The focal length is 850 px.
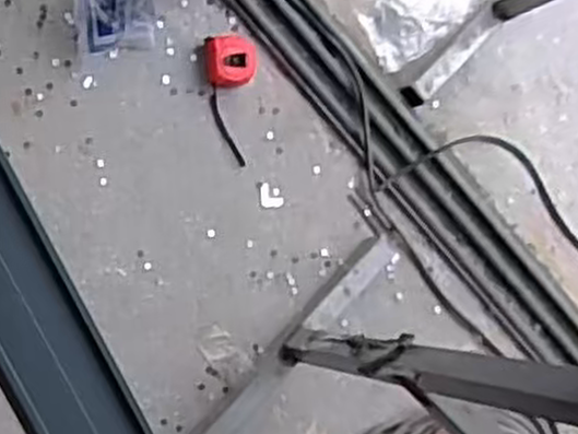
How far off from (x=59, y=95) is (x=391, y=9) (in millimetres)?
560

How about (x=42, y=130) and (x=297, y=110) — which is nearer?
(x=42, y=130)

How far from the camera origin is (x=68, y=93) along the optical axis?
4.083 ft

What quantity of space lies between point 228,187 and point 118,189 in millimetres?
175

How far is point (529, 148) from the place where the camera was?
1.577 m

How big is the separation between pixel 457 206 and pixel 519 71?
245 mm

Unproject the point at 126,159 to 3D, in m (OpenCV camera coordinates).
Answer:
(-0.247, -0.088, 1.282)

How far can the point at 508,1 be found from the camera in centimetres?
150.3

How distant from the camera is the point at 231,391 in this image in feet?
4.368

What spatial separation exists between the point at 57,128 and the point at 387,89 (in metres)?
0.528

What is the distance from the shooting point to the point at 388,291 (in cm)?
143.2

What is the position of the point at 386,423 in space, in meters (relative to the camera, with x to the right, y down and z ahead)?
(0.145, 0.328, 1.405)

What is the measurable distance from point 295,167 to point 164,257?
249 mm

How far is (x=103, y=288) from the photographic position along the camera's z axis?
1.253m

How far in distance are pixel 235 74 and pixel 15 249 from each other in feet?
2.993

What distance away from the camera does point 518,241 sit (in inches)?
61.34

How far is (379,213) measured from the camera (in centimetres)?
143.6

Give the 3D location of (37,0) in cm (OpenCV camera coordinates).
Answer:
(-36.8, -31.9, 123.2)

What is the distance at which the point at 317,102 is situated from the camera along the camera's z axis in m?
1.389
